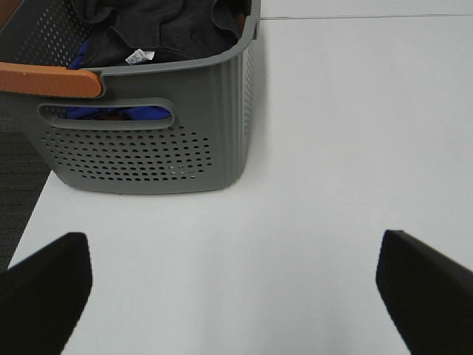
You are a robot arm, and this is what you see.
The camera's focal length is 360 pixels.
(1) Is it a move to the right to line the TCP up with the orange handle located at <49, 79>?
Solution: No
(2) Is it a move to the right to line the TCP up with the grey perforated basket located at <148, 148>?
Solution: No
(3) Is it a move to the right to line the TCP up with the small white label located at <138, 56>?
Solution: No
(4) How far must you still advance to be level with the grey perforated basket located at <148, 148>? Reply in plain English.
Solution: The forward offset of the grey perforated basket located at <148, 148> from the gripper's fingertips along the approach axis is 24.5 cm.
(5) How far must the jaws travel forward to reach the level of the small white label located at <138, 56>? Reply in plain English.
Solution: The fingertips would draw even with the small white label located at <138, 56> after a forward move of 38.3 cm.
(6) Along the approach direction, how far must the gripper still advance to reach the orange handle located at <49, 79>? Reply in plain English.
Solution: The axial distance from the jaws to the orange handle located at <49, 79> is 19.6 cm.
